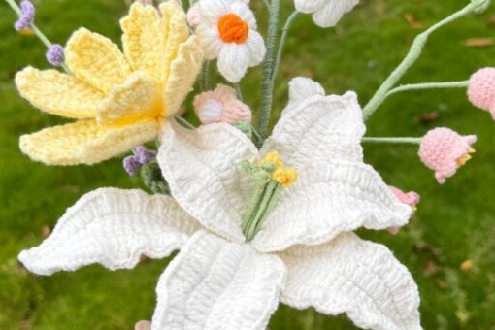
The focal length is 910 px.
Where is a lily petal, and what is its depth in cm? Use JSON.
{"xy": [112, 232], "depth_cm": 41.6}
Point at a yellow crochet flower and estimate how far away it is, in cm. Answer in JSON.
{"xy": [113, 86], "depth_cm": 42.4}
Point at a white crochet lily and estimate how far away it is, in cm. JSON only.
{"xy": [261, 265], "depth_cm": 42.1}
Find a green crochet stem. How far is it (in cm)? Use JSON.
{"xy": [276, 14], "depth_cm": 46.7}
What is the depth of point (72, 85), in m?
0.432
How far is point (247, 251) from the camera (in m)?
0.432
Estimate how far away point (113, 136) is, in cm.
40.3
